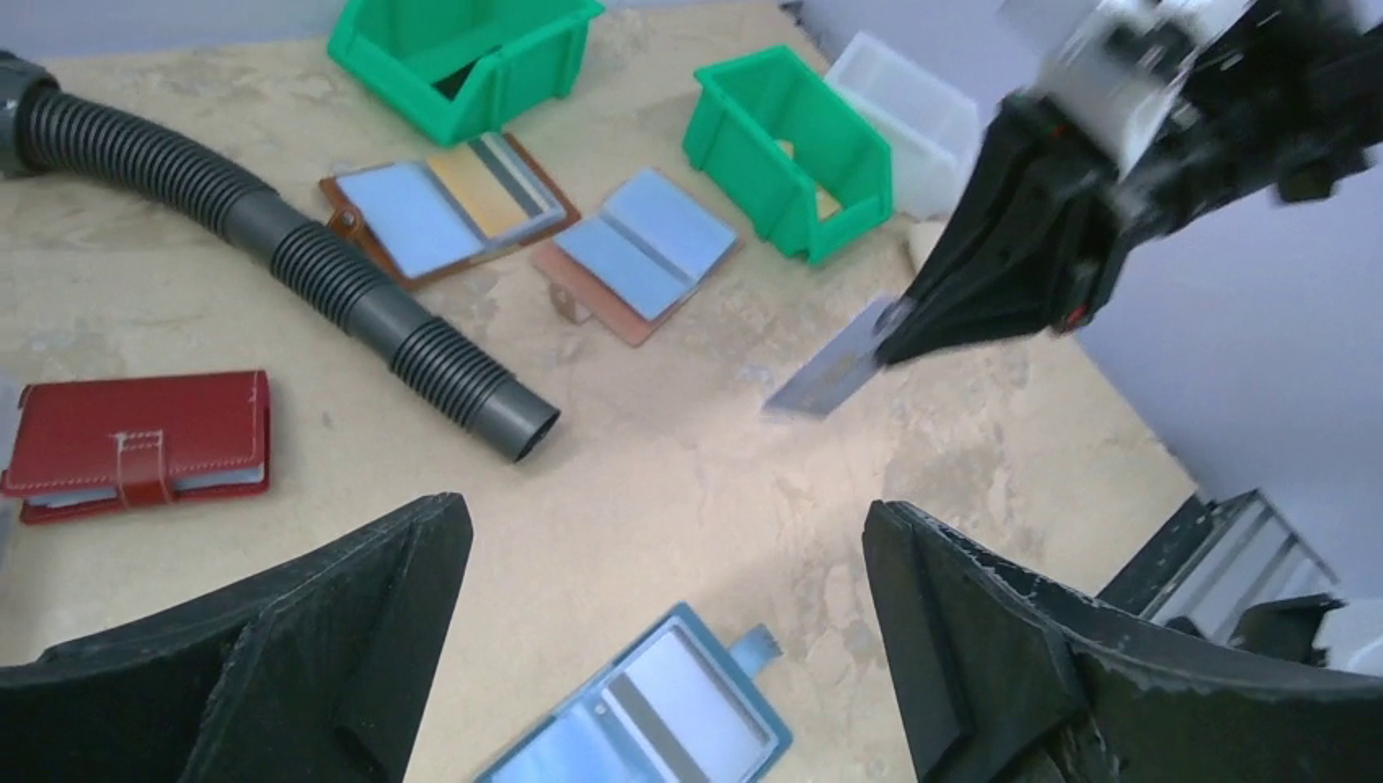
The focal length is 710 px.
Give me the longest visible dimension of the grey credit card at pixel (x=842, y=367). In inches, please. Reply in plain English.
From one end to the other, the grey credit card at pixel (x=842, y=367) is roughly 3.1 inches.
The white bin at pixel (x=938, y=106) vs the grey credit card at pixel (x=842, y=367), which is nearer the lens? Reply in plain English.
Of the two, the white bin at pixel (x=938, y=106) and the grey credit card at pixel (x=842, y=367), the one nearest the camera is the grey credit card.
